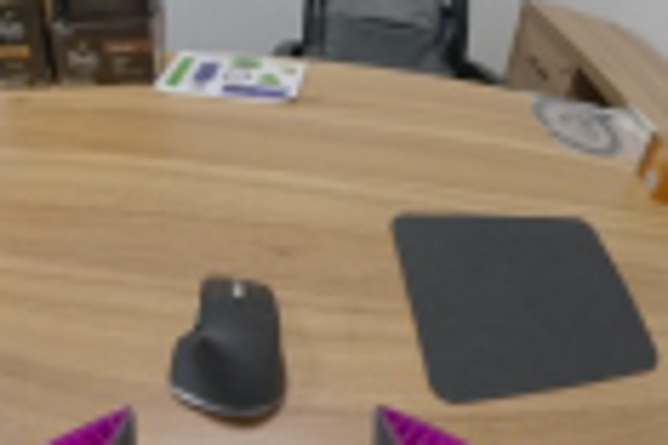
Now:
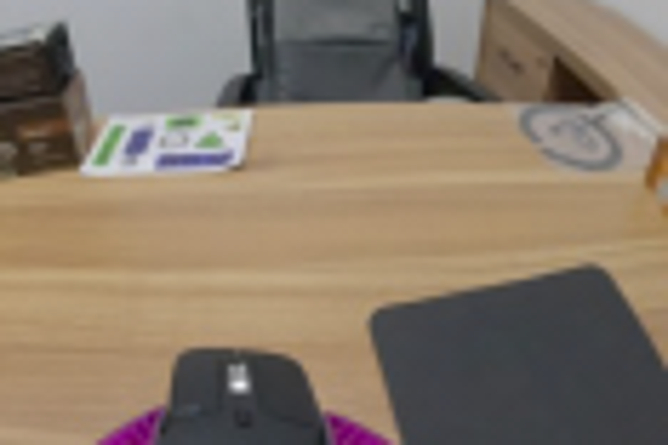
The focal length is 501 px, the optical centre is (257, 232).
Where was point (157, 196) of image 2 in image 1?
[221, 113]
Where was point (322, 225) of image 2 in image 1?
[358, 152]
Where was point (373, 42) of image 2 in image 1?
[415, 28]
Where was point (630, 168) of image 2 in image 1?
[626, 159]
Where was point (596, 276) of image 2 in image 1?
[582, 227]
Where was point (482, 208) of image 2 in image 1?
[492, 162]
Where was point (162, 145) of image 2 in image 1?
[226, 77]
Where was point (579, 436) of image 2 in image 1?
[556, 337]
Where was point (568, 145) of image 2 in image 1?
[573, 131]
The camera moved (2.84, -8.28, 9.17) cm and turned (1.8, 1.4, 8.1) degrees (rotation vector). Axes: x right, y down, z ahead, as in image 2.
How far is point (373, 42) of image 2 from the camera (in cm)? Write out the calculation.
In image 1: (415, 28)
Lens distortion: too large to triangulate
Depth ≈ 97.3 cm
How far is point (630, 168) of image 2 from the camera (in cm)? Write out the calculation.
In image 1: (626, 159)
Lens distortion: too large to triangulate
Depth ≈ 53.0 cm
